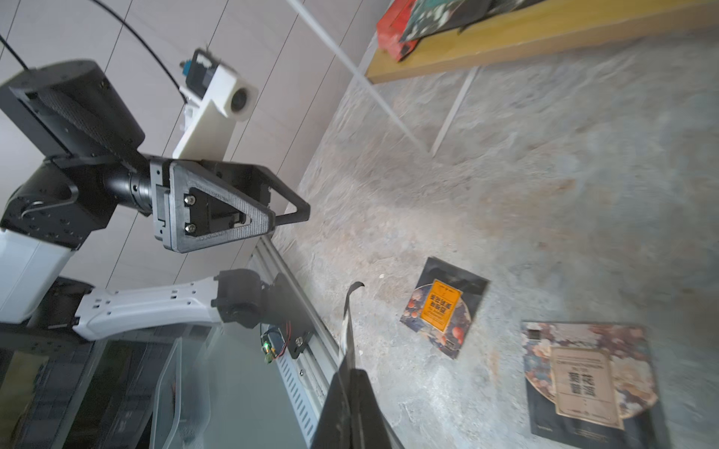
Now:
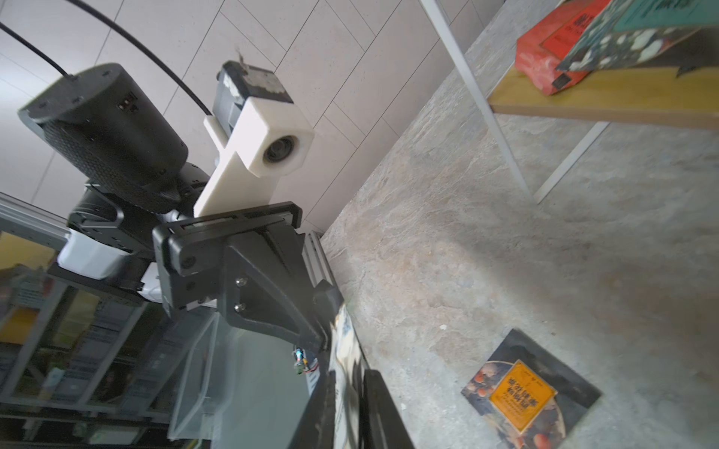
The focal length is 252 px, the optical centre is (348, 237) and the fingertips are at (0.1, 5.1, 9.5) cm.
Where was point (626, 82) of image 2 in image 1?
[437, 43]
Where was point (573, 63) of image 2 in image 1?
[408, 35]
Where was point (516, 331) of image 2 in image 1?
[431, 258]
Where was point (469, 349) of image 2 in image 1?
[402, 286]
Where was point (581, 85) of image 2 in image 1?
[415, 51]
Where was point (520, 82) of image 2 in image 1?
[383, 56]
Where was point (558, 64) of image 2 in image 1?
[400, 38]
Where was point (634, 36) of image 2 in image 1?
[435, 11]
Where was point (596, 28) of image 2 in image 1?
[417, 9]
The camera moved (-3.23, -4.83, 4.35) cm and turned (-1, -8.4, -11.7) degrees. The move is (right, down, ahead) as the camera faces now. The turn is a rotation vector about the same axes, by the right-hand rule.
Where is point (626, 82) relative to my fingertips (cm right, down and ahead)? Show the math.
In image 1: (437, 43)
Lens distortion: small
Without the rotation = (437, 43) rotated by (1, 8.4, 11.7) degrees = (525, 48)
Parallax in x = 525 - 626 = -101 px
Pixels from centre = 525 - 348 = 177 px
Depth = (focal length * move right - pixels from centre * move ahead) / parallax = (252 * (-3.23) - 177 * 4.35) / (-101) = (-813.96 - 769.95) / (-101) = -1583.91 / (-101) = 15.7 cm
Right of the camera ≈ 17.4 cm
Down from the camera ≈ -9.1 cm
From the fingertips = (right, down, depth) - fingertips = (17.4, -9.1, 15.7) - (0.1, 5.1, 9.5) = (17.3, -14.2, 6.2) cm
If I closed now, would that point be between the fingertips? no
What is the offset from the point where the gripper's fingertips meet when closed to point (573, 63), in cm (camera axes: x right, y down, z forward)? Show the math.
In image 1: (408, 35)
Lens distortion: small
Without the rotation = (408, 35) rotated by (1, 8.4, 11.7) degrees = (494, 37)
Parallax in x = 494 - 573 = -79 px
Pixels from centre = 494 - 348 = 146 px
Depth = (focal length * move right - pixels from centre * move ahead) / parallax = (252 * (-3.23) - 146 * 4.35) / (-79) = (-813.96 - 635.1) / (-79) = -1449.06 / (-79) = 18.3 cm
Right of the camera ≈ 16.4 cm
Down from the camera ≈ -11.9 cm
From the fingertips = (right, down, depth) - fingertips = (16.4, -11.9, 18.3) - (0.1, 5.1, 9.5) = (16.3, -17.0, 8.8) cm
If I closed now, would that point be between the fingertips? no
